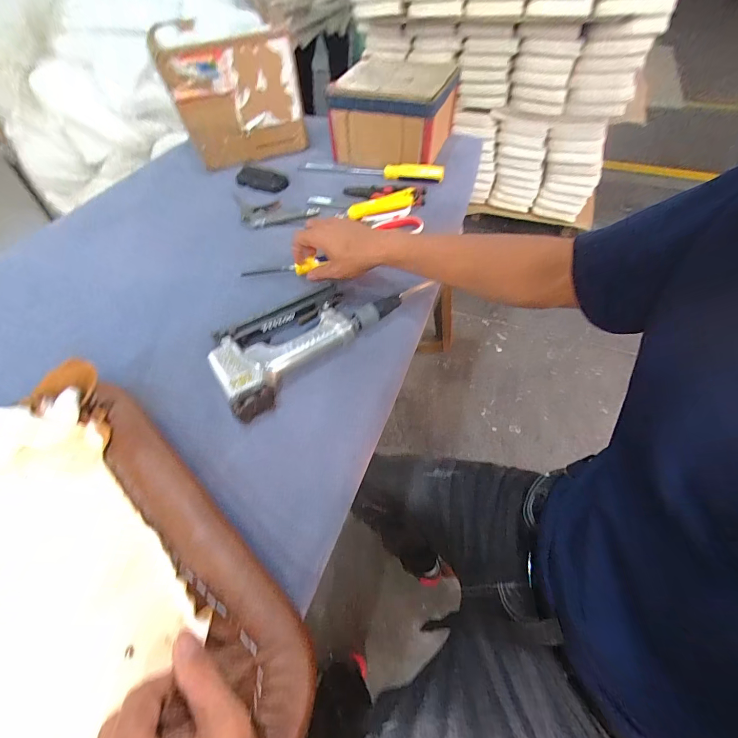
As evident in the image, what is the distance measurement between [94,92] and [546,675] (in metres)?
1.759

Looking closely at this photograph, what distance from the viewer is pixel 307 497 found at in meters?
0.338

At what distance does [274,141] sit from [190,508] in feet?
2.328

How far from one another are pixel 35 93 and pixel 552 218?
2026 millimetres

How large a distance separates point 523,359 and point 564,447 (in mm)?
371

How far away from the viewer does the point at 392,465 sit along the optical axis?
0.612m

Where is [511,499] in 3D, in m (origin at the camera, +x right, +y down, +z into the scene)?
(0.214, 0.196, 0.505)

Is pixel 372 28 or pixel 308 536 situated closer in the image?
pixel 308 536

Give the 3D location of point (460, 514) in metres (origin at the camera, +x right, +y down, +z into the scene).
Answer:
(0.142, 0.225, 0.521)

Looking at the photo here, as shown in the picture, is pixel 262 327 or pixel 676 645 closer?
pixel 676 645

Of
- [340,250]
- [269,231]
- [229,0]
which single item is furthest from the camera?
[229,0]

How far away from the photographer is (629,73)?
1.073 metres

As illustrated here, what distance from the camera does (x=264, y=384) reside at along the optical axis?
0.367 meters

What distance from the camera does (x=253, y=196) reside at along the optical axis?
656 mm

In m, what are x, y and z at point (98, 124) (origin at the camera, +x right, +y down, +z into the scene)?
(-0.909, -0.821, 1.133)

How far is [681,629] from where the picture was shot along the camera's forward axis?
0.243m

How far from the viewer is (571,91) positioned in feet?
3.889

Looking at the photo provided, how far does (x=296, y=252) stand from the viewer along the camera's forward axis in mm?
486

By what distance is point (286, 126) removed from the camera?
2.276ft

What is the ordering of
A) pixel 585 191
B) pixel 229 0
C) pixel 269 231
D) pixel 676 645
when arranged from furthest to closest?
pixel 585 191, pixel 229 0, pixel 269 231, pixel 676 645

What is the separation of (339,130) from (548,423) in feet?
3.485

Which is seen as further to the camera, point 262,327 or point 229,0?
point 229,0

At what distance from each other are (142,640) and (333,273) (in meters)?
0.407
